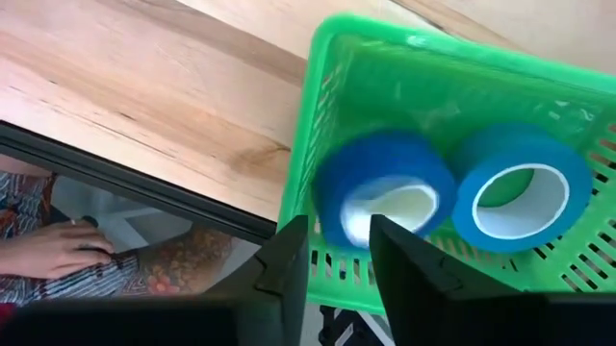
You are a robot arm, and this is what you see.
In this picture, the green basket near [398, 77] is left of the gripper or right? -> Right.
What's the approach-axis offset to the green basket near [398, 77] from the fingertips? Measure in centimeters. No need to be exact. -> 6 cm.
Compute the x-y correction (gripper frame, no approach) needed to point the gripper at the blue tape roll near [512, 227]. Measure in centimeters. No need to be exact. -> Right 10 cm, down 3 cm.
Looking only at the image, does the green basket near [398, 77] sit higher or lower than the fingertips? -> Higher.
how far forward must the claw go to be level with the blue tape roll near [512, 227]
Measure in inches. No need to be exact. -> 2 in.
